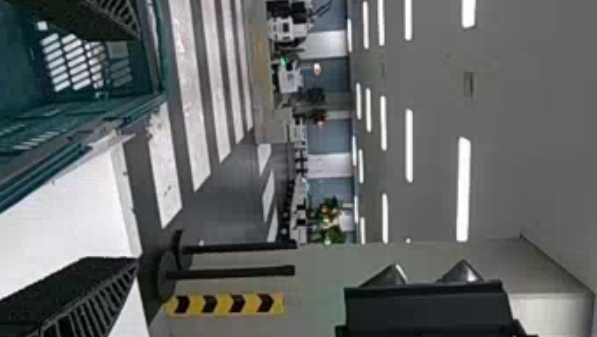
(1) Find which of the crate at [67, 139] and the point at [420, 246] lies farther from the camera.
Solution: point at [420, 246]
(2) does the point at [473, 299] sit further than 1.1 m away from the lens
Solution: yes
(3) From where this photo was taken, how far away is the point at [164, 272]? [meters] Leave out the unit.
Solution: 2.49
(4) Depth estimate for the point at [536, 304], please. [meters] Leave out the unit.
Solution: 2.44
(5) What is the distance between the camera and the point at [515, 7]? [meters] Leave out the unit.
Solution: 3.02
(6) Tell me the distance from the camera to the point at [374, 78]. [meters] Leave out the unit.
Solution: 9.39
(7) Is distance camera to the point at [508, 286] smaller than 4 m?
Solution: yes
